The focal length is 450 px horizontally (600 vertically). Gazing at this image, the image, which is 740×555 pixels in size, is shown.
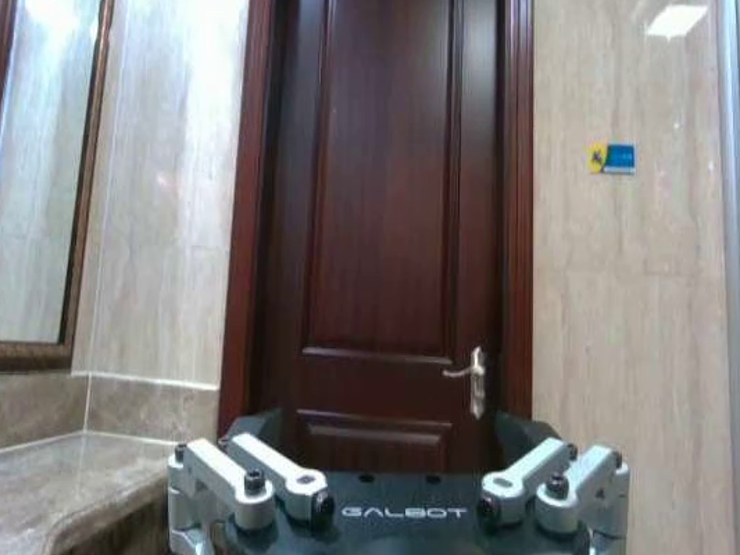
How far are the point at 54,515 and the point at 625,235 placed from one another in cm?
133.8

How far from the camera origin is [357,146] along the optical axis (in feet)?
4.590

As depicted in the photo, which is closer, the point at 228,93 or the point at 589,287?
the point at 589,287

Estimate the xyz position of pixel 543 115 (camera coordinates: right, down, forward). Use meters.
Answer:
(0.496, -0.348, 1.281)

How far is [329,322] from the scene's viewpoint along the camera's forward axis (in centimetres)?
133.1

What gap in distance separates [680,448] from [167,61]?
1646mm

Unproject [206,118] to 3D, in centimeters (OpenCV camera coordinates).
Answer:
(-48.6, -35.6, 133.0)

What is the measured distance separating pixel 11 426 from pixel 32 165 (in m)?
0.639

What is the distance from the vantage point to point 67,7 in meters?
1.357

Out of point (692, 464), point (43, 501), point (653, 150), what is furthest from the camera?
point (653, 150)

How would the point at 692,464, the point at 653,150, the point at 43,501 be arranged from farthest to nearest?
the point at 653,150, the point at 692,464, the point at 43,501

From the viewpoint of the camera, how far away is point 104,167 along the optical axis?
130.5 cm

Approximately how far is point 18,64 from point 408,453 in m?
1.464

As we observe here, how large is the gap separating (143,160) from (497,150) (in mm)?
1054

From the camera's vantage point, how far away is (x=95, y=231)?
1271mm

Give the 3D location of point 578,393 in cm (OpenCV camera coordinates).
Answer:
(54.5, 22.6, 117.8)

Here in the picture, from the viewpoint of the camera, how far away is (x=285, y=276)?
4.437 feet

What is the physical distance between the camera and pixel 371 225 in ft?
4.477

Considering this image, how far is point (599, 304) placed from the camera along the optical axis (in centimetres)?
120.4

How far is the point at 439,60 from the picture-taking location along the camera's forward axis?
141.9 centimetres

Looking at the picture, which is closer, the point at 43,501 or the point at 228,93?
the point at 43,501

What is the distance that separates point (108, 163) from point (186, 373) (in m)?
0.532

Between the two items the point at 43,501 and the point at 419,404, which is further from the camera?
the point at 419,404
